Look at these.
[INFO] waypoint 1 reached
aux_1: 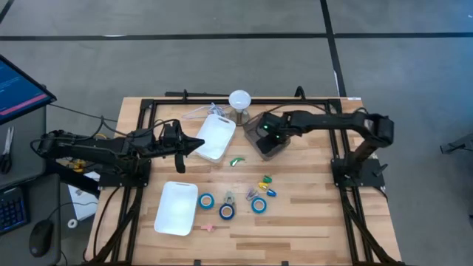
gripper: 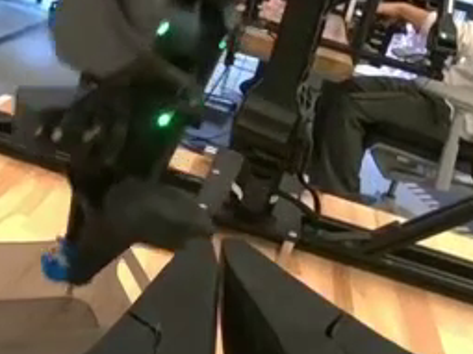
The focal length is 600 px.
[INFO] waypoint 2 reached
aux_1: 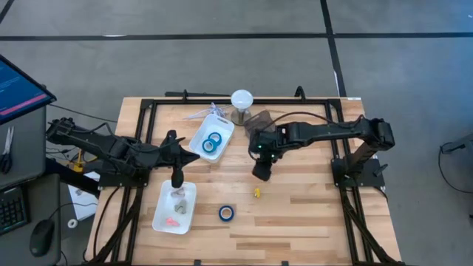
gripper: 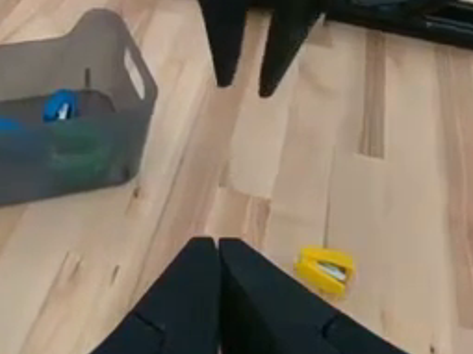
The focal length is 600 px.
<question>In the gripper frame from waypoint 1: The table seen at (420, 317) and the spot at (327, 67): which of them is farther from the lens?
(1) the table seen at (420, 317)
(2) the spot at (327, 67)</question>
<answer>2</answer>
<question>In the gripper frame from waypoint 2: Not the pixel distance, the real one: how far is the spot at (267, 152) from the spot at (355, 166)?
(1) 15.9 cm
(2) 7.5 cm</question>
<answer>2</answer>
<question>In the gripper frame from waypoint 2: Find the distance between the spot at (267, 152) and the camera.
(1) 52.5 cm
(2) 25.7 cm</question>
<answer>1</answer>
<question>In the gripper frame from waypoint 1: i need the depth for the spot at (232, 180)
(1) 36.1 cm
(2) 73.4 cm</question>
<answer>2</answer>
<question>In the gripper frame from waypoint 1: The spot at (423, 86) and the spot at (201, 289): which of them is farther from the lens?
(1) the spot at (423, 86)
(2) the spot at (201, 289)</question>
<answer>1</answer>
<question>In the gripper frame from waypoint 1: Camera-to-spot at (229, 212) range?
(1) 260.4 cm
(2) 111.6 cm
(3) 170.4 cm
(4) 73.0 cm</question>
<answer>4</answer>
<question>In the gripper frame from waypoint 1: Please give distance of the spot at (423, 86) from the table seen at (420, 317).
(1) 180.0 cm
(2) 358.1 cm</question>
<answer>1</answer>
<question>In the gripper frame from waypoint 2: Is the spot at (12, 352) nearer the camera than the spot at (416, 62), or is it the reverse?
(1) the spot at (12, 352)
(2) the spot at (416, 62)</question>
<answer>1</answer>
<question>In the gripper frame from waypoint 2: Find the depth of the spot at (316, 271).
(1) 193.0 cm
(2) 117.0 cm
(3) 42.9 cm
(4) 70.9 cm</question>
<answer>3</answer>
